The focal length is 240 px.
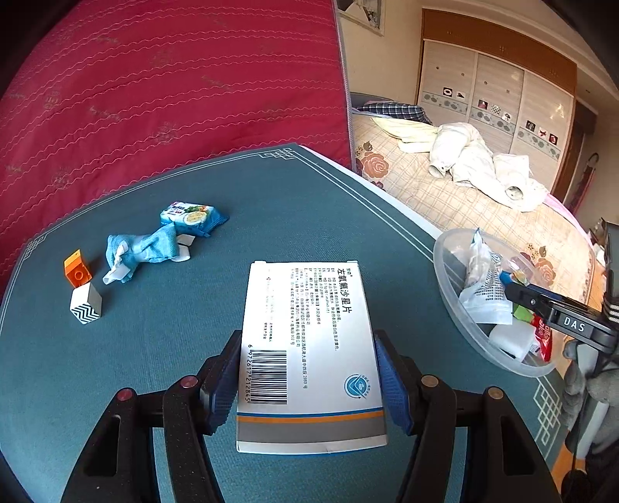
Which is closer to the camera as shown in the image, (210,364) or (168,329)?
(210,364)

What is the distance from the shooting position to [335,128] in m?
0.718

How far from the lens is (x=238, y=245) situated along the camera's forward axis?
276 mm

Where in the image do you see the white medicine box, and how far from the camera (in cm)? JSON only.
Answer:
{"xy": [310, 348], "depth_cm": 10.5}

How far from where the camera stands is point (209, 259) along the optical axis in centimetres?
25.7

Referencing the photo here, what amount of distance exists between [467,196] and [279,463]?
1.040 m

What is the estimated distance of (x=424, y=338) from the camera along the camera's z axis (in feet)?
0.671

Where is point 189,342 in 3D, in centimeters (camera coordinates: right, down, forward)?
(-10.8, 6.1, 18.7)

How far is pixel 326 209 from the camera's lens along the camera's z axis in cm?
34.0

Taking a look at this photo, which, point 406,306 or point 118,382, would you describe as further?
point 406,306

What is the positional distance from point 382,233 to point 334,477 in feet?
0.940

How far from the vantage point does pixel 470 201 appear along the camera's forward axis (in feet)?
2.582

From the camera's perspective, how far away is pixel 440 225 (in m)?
0.853

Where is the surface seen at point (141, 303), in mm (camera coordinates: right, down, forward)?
(-181, 32, 207)

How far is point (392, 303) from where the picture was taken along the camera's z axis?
9.14 inches

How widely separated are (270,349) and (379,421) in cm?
5.9

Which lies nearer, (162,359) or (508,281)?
(162,359)

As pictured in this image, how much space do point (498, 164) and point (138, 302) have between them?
1.307 meters
